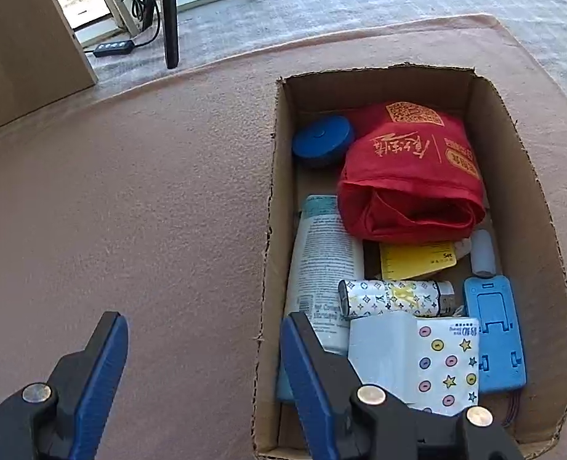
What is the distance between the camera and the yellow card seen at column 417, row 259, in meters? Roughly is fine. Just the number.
0.23
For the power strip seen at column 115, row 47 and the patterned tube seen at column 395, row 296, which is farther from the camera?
power strip
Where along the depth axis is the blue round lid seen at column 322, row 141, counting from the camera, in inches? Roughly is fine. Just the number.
11
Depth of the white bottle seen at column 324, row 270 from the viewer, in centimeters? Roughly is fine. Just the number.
23
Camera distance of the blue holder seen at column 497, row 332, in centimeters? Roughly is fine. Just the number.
21
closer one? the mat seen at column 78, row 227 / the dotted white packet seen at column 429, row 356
dotted white packet
